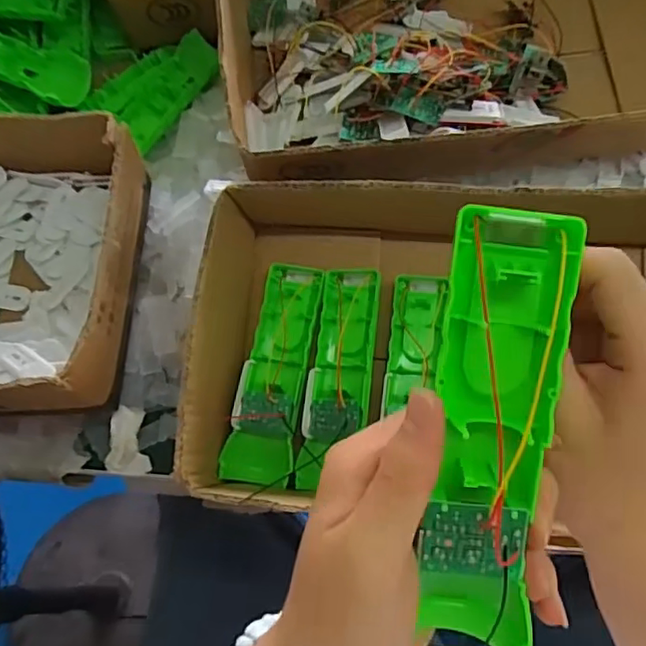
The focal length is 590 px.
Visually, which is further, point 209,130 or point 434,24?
point 209,130

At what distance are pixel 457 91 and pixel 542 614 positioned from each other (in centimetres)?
36.1

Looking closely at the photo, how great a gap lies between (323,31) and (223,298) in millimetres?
246

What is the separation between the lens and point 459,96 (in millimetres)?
429

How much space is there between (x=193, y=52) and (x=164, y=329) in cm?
27.9

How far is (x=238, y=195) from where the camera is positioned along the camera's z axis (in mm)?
421

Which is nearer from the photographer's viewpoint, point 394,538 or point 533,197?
point 394,538

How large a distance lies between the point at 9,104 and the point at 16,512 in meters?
0.835

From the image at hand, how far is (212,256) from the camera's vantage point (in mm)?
414

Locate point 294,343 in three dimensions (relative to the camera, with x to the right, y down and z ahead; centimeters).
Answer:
(-1.9, 1.5, 44.1)

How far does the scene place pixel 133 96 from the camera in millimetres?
567

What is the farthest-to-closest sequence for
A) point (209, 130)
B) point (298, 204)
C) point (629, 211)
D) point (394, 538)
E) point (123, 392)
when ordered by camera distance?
1. point (209, 130)
2. point (123, 392)
3. point (298, 204)
4. point (629, 211)
5. point (394, 538)

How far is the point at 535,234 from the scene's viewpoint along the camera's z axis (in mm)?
196

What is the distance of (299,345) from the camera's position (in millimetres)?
441

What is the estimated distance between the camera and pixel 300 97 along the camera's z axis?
0.499 metres

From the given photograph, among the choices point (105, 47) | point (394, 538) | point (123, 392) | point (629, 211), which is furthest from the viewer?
point (105, 47)

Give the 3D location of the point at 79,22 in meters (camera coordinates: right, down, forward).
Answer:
(-0.227, -0.285, 0.605)

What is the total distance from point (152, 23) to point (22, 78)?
4.95 inches

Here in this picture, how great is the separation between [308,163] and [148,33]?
270 millimetres

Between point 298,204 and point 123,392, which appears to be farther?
point 123,392

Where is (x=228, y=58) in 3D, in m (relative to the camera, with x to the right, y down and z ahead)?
(-0.069, -0.199, 0.464)

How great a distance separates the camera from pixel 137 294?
1.622 ft

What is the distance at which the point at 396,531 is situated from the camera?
18.5 centimetres
